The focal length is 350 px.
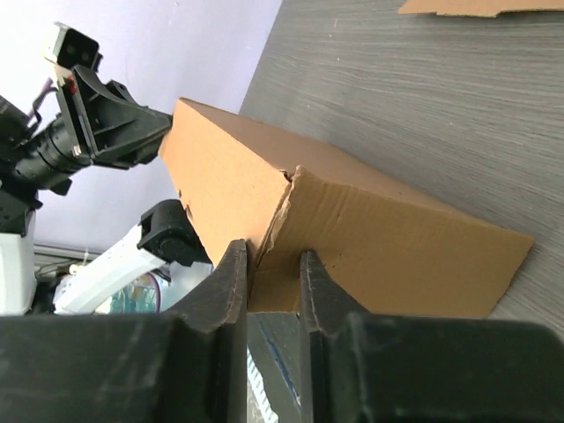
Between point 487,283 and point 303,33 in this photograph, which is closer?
point 487,283

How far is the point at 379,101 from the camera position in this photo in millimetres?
361

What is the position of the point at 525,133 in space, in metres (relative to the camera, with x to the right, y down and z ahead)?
(0.164, -0.053, 0.231)

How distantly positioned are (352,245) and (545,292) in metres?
0.144

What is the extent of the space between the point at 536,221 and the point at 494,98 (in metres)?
0.099

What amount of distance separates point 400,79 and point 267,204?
0.901 feet

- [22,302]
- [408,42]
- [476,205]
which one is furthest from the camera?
[22,302]

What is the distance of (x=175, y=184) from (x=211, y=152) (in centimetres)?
8.0

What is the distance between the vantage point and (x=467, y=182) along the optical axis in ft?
0.849

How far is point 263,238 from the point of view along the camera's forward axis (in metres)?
0.129

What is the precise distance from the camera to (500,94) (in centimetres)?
25.1

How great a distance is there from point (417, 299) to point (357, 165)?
12.9 cm

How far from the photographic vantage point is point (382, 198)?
0.141 m

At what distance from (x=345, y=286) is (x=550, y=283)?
0.177m

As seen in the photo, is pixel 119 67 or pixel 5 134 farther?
pixel 119 67

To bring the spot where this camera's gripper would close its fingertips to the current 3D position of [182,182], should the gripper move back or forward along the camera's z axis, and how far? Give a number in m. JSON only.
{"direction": "forward", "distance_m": 0.104}

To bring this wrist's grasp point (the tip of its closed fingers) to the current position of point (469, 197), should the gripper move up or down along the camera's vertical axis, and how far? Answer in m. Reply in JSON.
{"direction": "up", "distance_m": 0.028}

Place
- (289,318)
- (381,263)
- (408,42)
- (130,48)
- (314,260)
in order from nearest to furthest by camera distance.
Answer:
(314,260)
(381,263)
(408,42)
(289,318)
(130,48)

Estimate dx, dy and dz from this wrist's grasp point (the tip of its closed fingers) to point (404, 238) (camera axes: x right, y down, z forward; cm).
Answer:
(5.8, -0.6, 0.8)

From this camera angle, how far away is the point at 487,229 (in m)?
0.184

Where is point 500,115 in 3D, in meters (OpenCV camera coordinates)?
(0.158, -0.069, 0.249)

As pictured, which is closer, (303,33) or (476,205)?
(476,205)

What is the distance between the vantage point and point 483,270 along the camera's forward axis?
198 millimetres

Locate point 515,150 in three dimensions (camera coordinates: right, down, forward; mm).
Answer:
(159, -42, 234)

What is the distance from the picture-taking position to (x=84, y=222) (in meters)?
0.785

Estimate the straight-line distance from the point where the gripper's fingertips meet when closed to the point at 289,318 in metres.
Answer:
0.286

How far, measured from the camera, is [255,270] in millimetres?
129
